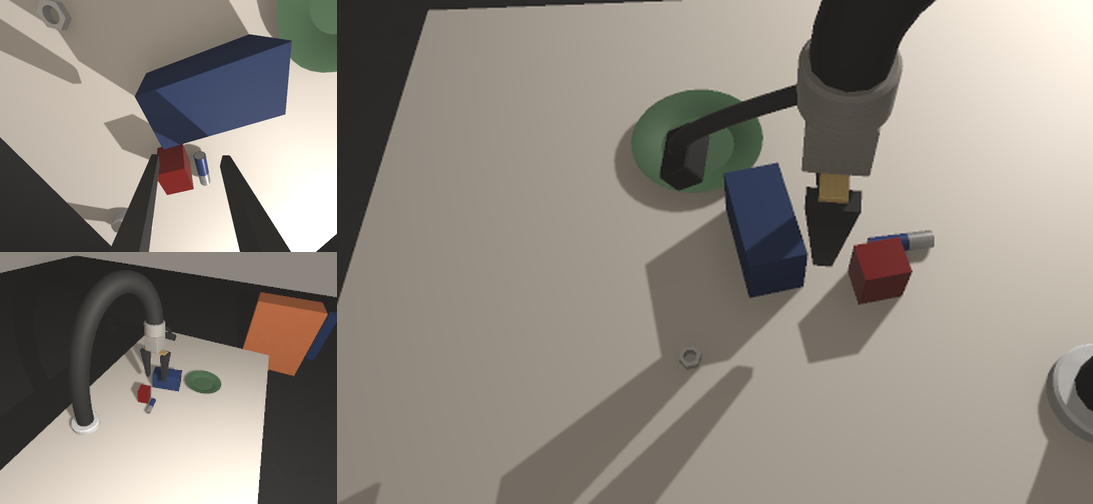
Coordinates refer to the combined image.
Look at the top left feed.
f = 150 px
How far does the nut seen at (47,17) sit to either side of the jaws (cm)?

left: 12 cm

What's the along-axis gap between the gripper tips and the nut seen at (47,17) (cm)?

5 cm

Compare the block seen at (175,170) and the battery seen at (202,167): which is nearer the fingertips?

the block

